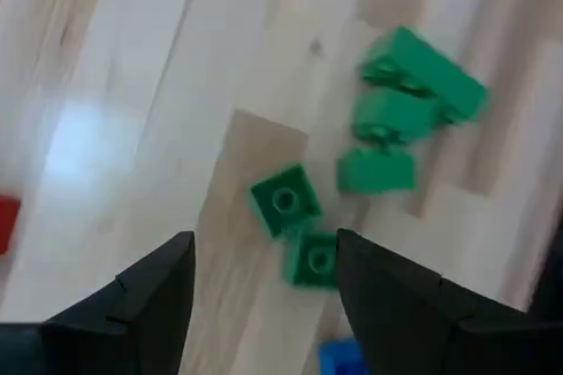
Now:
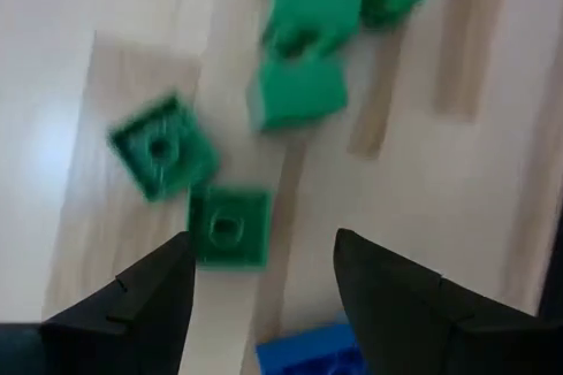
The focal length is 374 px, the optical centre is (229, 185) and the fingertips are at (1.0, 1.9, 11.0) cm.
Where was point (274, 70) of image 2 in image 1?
[366, 153]
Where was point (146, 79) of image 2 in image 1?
[268, 145]
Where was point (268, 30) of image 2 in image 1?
[365, 125]
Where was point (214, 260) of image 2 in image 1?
[311, 283]
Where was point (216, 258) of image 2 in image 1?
[312, 282]
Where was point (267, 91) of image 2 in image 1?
[359, 166]
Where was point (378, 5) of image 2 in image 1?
[440, 114]
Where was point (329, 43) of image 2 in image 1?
[407, 141]
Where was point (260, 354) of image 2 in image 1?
[321, 352]
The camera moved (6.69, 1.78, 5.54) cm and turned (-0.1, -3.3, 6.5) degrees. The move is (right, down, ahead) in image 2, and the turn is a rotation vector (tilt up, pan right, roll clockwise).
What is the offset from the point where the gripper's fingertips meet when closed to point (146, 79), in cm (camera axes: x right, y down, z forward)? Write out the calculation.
Match in image 1: (268, 145)
Lens distortion: small
Corrected for the turn = (268, 145) rotated by (0.1, 3.3, -6.5) degrees = (285, 139)
Parallax in x = 285 - 146 = 139 px
Pixels from centre = 285 - 229 = 56 px
Depth = (focal length · move right - pixels from centre · move ahead) / parallax = (374 · 6.69 - 56 · 5.54) / 139 = (2502.06 - 310.24) / 139 = 2191.82 / 139 = 15.8 cm
Right of the camera = (x - centre x) · depth / focal length = (146 - 229) · 15.8 / 374 = -3.5 cm
Down from the camera = (y - centre y) · depth / focal length = (79 - 185) · 15.8 / 374 = -4.5 cm
From the fingertips = (right, down, depth) - fingertips = (-3.5, -4.5, 15.8) - (1.0, 1.9, 11.0) = (-4.5, -6.4, 4.8) cm
Between the fingers? no
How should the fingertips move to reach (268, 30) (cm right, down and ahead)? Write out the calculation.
Match in image 1: (365, 125)
Lens distortion: small
Corrected for the turn = (365, 125) rotated by (0.1, 3.3, -6.5) degrees = (382, 106)
Parallax in x = 382 - 268 = 114 px
Pixels from centre = 382 - 229 = 153 px
Depth = (focal length · move right - pixels from centre · move ahead) / parallax = (374 · 6.69 - 153 · 5.54) / 114 = (2502.06 - 847.62) / 114 = 1654.44 / 114 = 14.5 cm
Right of the camera = (x - centre x) · depth / focal length = (268 - 229) · 14.5 / 374 = 1.5 cm
Down from the camera = (y - centre y) · depth / focal length = (30 - 185) · 14.5 / 374 = -6.0 cm
From the fingertips = (right, down, depth) - fingertips = (1.5, -6.0, 14.5) - (1.0, 1.9, 11.0) = (0.5, -7.9, 3.5) cm
Between the fingers? no
